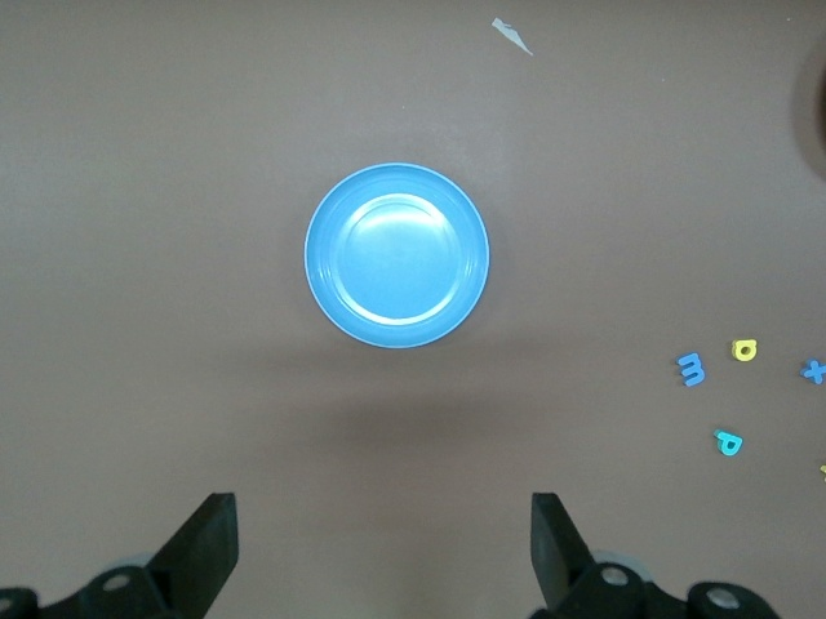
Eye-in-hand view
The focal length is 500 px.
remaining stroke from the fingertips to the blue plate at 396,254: 0.40 m
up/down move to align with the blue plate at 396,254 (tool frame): up 0.09 m
